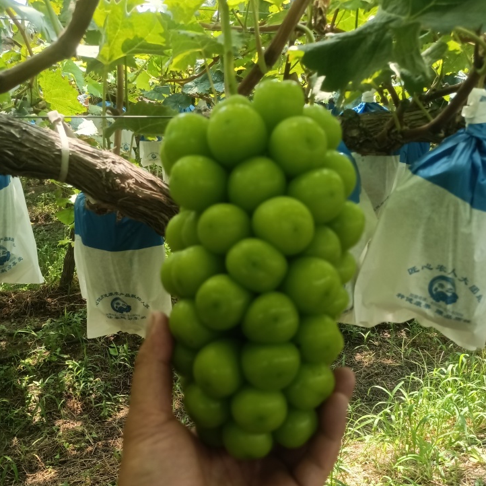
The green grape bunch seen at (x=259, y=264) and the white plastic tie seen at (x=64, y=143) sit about 33.9 cm from each other.
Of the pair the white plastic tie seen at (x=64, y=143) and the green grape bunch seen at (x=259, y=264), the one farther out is the white plastic tie.
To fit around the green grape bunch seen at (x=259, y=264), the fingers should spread 10.3 cm.
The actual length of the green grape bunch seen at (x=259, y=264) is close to 20.2 cm.
